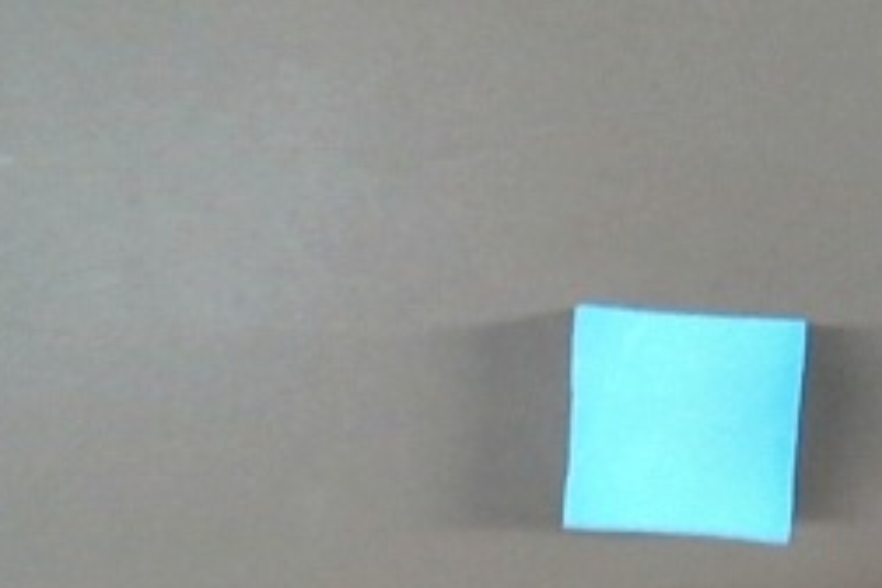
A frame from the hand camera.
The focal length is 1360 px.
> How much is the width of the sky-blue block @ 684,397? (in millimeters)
60
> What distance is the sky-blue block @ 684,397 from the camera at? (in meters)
0.361
